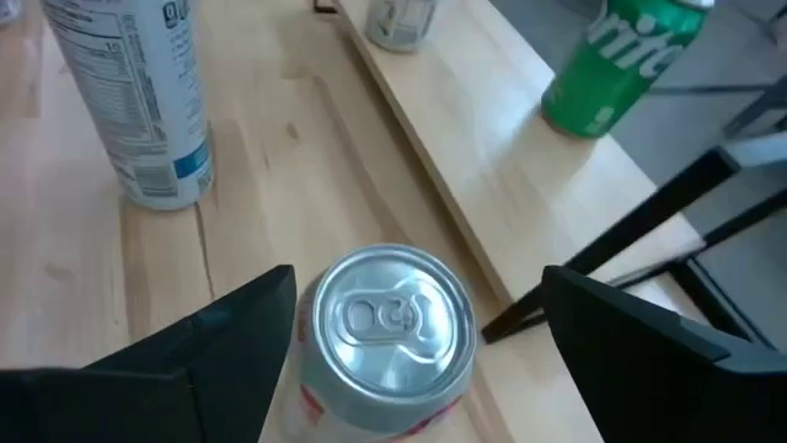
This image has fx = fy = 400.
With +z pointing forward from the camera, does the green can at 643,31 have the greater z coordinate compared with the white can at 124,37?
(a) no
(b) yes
b
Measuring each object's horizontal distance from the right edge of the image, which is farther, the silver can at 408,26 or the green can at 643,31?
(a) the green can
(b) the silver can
b
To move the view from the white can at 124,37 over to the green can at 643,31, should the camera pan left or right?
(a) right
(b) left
a
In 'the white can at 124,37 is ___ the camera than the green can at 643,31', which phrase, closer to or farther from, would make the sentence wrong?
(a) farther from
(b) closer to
a
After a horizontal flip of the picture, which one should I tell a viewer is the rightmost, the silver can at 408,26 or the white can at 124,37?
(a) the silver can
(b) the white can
b
